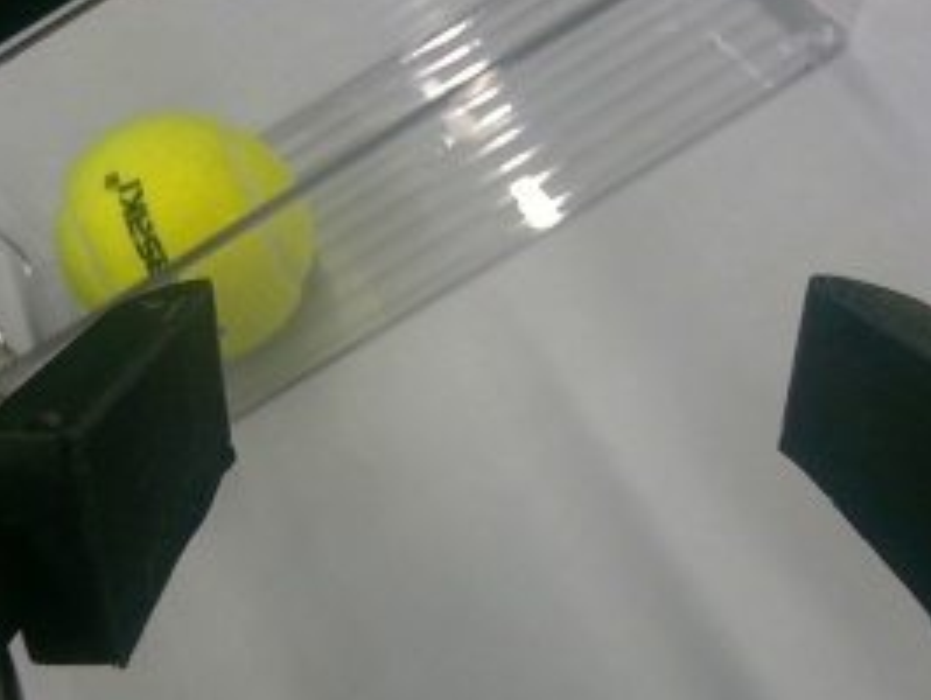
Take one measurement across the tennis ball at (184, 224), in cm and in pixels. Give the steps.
Actual span ≈ 6.3 cm
Opposite edges: (69, 184), (310, 269)
Apparent span = sqrt((310 - 69)^2 + (269 - 184)^2) = 256 px
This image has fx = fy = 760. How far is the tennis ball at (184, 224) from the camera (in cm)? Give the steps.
Depth = focal length * actual span / apparent span = 760 * 6.3 / 256 = 18.7 cm
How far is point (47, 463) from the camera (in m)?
0.065
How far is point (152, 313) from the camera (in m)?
0.089
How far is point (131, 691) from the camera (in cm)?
20.5
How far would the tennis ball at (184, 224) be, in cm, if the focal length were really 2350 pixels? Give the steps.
Depth = focal length * actual span / apparent span = 2350 * 6.3 / 256 = 57.8 cm
